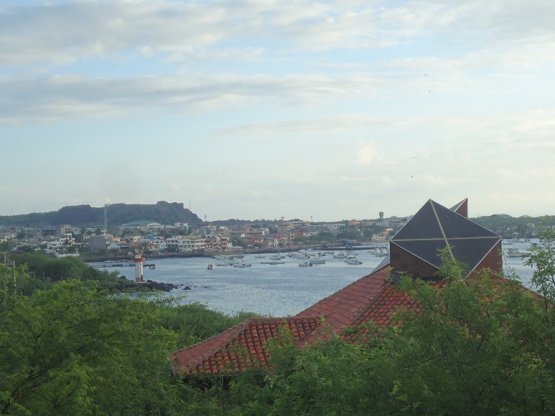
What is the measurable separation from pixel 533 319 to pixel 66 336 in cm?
648

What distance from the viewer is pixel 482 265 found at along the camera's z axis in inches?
838

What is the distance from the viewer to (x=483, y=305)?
8.73 metres

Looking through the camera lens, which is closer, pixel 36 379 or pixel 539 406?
pixel 539 406

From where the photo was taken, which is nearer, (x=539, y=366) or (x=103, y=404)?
(x=539, y=366)

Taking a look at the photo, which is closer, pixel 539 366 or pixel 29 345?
pixel 539 366

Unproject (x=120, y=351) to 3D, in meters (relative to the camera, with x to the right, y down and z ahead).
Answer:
(-2.37, 2.17, 11.14)

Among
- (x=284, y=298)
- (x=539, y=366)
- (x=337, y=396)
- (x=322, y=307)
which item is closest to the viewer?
(x=539, y=366)

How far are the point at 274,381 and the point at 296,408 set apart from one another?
6.83 feet

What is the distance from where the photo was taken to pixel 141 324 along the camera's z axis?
11.9m

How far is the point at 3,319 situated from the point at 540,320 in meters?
7.56

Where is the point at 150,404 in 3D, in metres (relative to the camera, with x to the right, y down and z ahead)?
(-2.13, 3.30, 12.34)

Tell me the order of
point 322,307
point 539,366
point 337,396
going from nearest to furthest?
point 539,366, point 337,396, point 322,307

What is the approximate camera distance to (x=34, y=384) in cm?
1007

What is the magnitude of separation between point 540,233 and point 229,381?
9616mm

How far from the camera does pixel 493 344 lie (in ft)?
27.2

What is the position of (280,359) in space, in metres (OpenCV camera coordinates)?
(0.06, 2.95, 14.22)

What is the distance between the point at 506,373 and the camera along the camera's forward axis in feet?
27.1

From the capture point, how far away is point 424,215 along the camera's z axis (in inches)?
887

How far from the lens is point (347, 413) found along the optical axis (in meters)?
9.55

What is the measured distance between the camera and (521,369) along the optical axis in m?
7.88

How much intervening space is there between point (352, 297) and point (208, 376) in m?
7.49

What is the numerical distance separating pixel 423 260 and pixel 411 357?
39.2 feet
